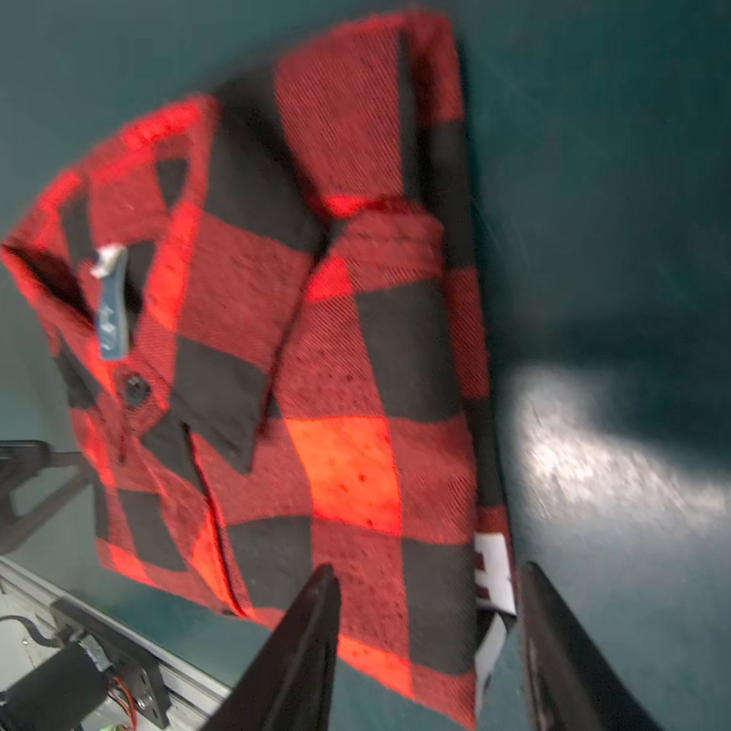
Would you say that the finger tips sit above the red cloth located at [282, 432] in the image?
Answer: no
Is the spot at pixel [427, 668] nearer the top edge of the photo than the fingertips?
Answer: no
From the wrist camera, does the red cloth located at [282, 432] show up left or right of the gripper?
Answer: left
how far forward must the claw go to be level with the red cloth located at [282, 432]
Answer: about 57 millimeters
